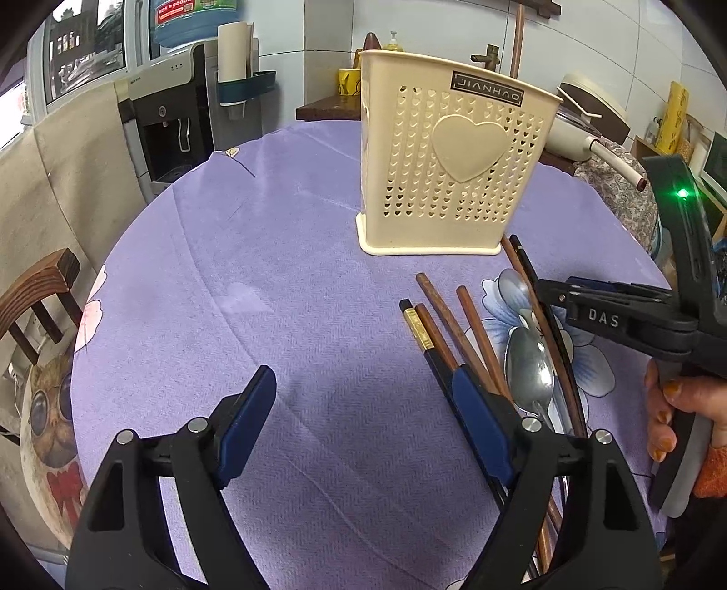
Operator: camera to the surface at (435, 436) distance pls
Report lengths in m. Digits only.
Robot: 0.134
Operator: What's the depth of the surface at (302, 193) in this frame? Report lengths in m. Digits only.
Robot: 0.289
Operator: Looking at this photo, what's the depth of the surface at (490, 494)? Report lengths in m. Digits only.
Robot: 0.109
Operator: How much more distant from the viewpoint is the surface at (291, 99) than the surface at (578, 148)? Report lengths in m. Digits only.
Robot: 0.204
